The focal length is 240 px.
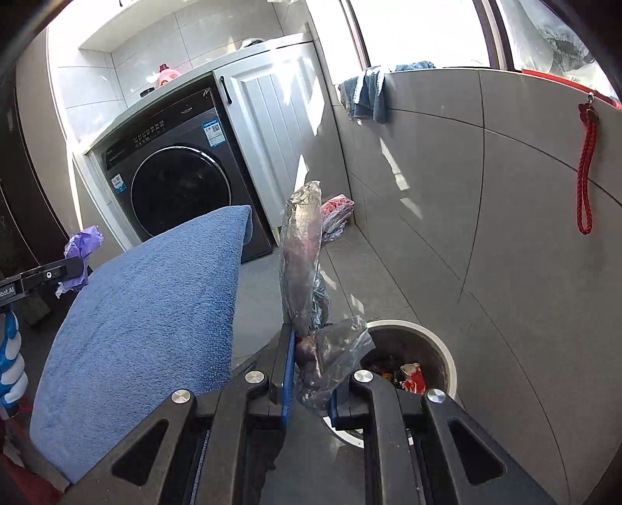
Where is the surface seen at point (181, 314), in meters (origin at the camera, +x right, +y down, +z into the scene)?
(-0.173, 0.060, 0.294)

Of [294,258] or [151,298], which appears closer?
[294,258]

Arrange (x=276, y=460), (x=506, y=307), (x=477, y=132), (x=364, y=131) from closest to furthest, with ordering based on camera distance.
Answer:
1. (x=477, y=132)
2. (x=506, y=307)
3. (x=276, y=460)
4. (x=364, y=131)

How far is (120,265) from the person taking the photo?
50.3cm

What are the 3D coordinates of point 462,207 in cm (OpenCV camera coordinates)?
(26.7, -10.9, 33.7)

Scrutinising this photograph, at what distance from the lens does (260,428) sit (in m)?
0.07

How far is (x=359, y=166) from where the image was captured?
81.0 cm

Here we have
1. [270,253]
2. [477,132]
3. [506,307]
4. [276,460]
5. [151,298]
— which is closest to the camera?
[477,132]

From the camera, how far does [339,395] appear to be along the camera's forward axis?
7.5 cm

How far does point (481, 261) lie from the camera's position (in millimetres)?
327

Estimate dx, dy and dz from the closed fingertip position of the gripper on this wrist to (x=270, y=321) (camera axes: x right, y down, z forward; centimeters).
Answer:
(-13.5, 15.2, 74.7)

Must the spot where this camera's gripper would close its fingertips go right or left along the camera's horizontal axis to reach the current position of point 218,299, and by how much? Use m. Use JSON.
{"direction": "left", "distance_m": 0.122}

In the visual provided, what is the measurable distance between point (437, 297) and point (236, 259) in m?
0.48

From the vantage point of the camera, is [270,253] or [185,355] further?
[270,253]

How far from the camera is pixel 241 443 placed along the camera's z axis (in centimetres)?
5.0

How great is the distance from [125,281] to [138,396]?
327mm

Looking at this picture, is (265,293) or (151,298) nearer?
(151,298)

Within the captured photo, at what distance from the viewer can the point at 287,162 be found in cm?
93.5

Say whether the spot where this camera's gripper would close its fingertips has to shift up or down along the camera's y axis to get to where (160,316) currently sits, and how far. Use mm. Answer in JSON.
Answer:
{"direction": "down", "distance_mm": 32}

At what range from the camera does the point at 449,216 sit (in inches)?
15.31

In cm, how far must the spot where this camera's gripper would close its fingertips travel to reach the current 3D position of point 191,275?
29.8

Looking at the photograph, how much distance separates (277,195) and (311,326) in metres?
0.99

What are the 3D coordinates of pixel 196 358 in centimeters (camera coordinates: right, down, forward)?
(-12.3, 9.8, 23.4)

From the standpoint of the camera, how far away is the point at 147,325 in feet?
0.97

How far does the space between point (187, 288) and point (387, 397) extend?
33.9 cm

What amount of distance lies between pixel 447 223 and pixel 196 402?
47.7 cm

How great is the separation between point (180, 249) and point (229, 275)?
0.547 ft
